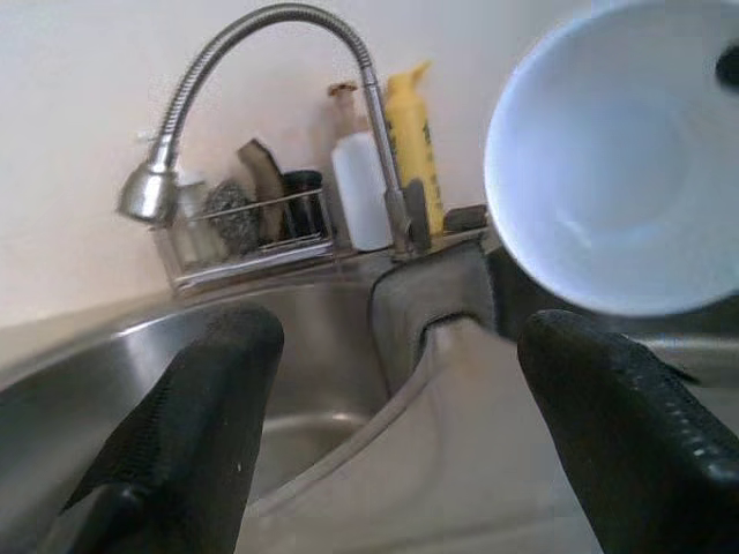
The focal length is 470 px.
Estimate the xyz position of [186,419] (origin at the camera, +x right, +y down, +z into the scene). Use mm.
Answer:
(-25, 19, 63)

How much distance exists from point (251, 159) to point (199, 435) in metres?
0.49

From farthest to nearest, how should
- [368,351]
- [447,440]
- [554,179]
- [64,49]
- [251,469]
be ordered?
[64,49] → [368,351] → [554,179] → [447,440] → [251,469]

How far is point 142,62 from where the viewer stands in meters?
0.54

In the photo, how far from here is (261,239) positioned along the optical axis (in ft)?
1.79

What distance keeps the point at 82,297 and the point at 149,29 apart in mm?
344

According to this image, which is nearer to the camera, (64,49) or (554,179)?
(554,179)

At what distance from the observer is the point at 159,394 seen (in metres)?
0.07

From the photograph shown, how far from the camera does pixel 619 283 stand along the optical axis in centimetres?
25.5

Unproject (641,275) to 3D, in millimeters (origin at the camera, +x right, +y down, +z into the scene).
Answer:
(147, 0, 255)

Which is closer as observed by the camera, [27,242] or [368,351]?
[368,351]

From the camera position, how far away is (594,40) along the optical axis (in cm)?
22.8

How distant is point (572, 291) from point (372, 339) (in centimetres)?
23.4

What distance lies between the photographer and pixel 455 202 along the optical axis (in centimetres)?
59.6

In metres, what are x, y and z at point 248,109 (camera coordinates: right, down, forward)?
(-0.149, -0.202, 0.565)

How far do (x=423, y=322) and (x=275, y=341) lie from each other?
23.4 cm

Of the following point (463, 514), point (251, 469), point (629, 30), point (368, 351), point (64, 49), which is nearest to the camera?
point (251, 469)

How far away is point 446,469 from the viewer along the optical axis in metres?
0.17

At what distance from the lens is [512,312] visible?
467 millimetres

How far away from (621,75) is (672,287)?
0.11 meters

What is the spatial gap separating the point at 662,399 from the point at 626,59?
0.23 meters

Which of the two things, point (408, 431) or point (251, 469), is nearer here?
point (251, 469)

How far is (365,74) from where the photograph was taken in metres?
0.45
